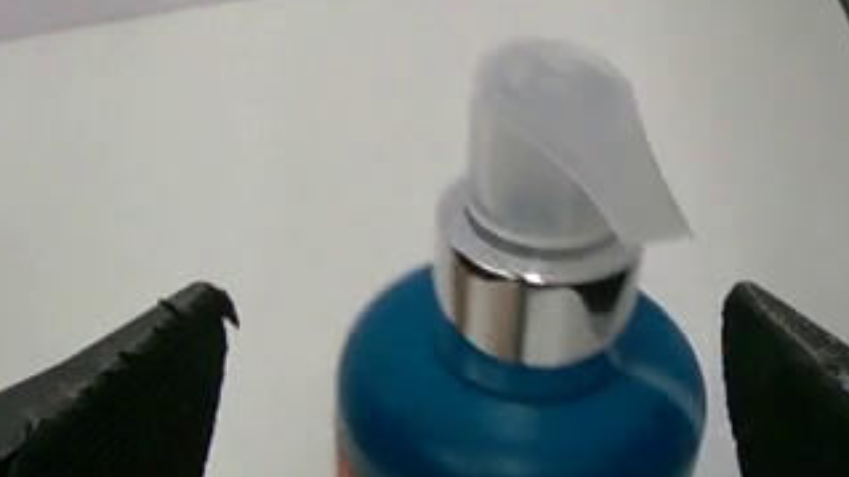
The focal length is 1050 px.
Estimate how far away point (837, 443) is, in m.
0.10
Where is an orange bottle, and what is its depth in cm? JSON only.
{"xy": [517, 390], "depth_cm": 14.4}
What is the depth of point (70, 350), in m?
0.34
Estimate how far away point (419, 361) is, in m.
0.15
